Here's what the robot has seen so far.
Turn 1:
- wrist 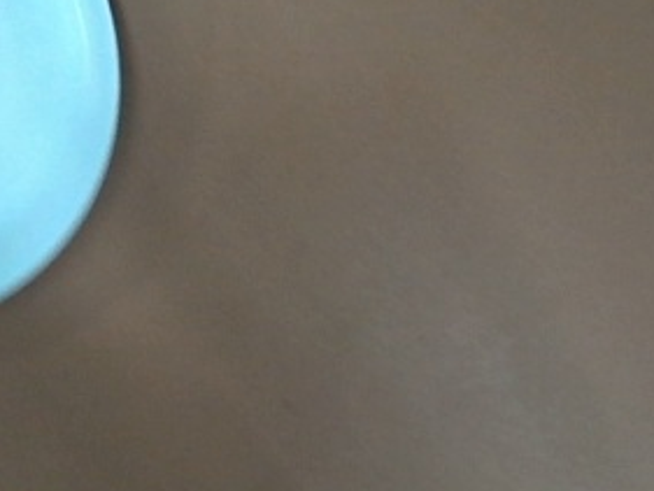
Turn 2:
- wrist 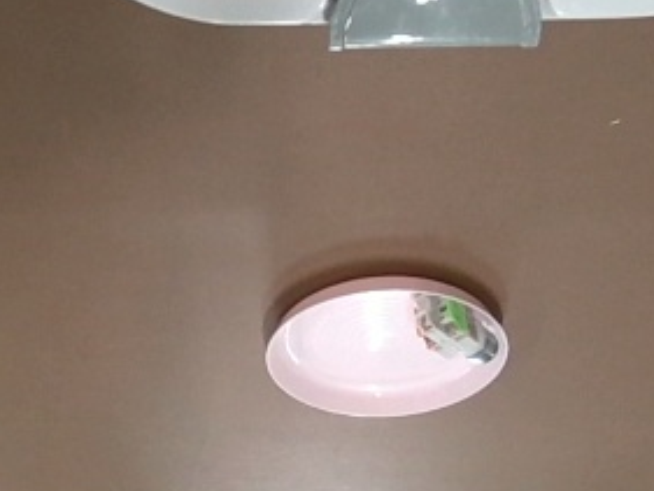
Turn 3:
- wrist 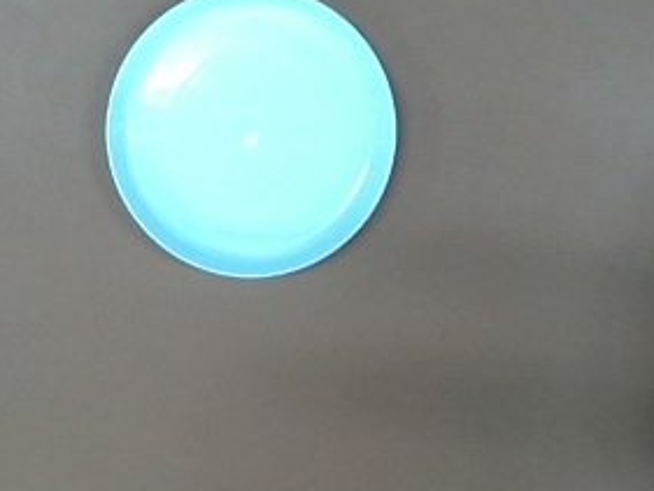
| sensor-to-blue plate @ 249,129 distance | 58.9 cm. |
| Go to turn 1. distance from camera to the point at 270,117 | 32.3 cm. |
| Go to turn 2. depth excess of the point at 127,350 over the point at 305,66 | 22.9 cm. |
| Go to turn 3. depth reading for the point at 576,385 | 63.1 cm. |
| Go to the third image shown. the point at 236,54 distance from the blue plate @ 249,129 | 4.9 cm. |
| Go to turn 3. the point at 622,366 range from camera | 63.2 cm. |
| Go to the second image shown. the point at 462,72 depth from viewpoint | 48.9 cm. |
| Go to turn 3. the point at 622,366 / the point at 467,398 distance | 10.9 cm. |
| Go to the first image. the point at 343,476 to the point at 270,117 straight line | 15.4 cm. |
